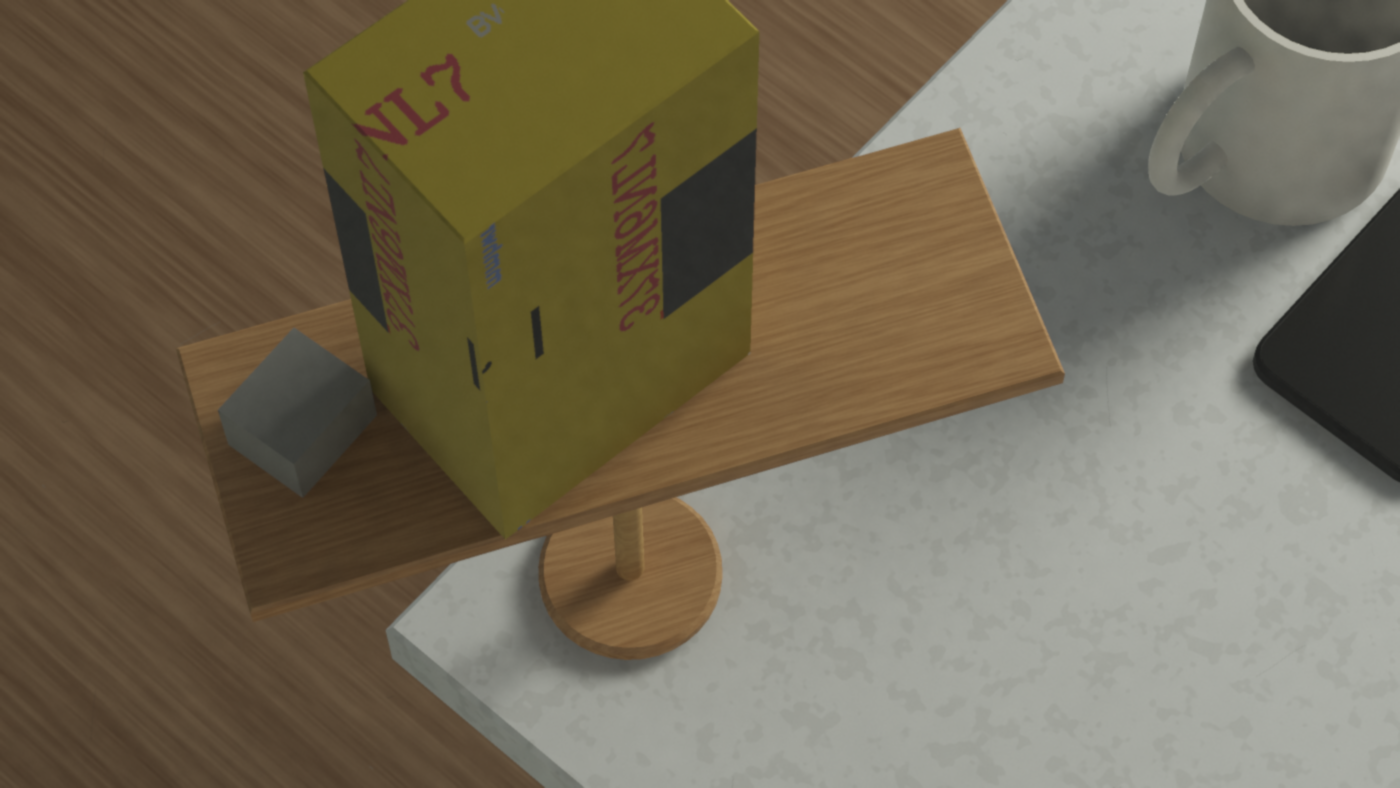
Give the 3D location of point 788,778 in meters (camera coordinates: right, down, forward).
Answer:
(0.029, 0.127, 1.034)

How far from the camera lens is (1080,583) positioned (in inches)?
41.95

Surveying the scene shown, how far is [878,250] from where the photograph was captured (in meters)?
0.94

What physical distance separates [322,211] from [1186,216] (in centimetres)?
106.9

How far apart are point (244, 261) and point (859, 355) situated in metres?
1.22

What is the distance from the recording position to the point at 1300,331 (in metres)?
1.10

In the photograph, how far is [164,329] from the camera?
6.782 ft

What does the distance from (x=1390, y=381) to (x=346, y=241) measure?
0.42 meters

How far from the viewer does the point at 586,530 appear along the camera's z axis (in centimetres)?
106.6

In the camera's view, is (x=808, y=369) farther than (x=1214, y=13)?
No

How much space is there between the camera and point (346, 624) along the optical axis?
1.97 m

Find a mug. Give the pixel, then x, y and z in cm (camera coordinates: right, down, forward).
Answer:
(1285, 108), at (19.9, -9.7, 106.3)

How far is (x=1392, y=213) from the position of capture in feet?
3.68

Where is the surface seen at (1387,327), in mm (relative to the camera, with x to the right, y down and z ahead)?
(242, -23, 1101)

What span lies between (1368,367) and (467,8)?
44.2 cm

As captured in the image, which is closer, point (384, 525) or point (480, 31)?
point (480, 31)

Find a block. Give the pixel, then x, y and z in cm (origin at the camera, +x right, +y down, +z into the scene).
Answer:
(298, 412), at (-11.4, 0.5, 89.0)

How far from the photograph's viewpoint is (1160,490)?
3.547ft

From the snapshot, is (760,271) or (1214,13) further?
(1214,13)
